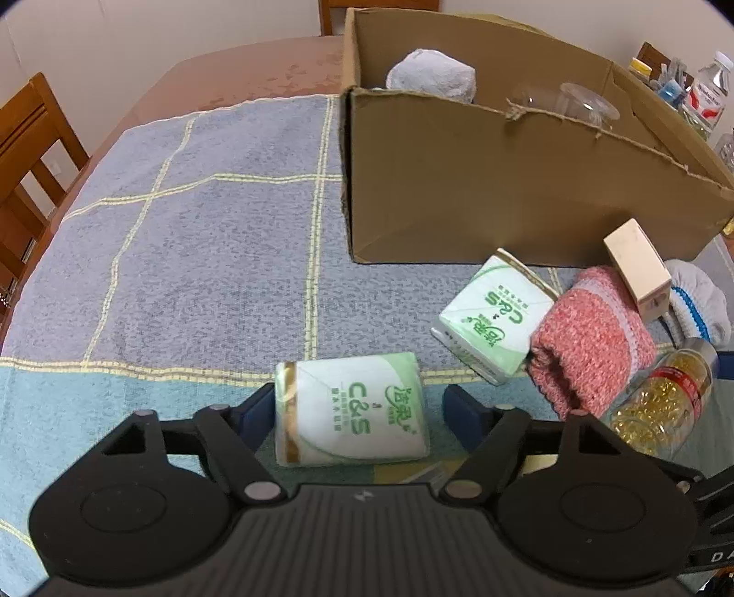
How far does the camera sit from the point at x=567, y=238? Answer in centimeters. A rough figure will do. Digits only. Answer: 17
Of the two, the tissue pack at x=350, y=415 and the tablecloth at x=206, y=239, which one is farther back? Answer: tablecloth
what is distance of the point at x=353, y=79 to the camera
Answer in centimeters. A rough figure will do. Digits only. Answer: 11
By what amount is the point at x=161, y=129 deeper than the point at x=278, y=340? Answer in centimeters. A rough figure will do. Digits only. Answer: 12
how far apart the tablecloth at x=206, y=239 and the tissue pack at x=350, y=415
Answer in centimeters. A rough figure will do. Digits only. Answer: 15
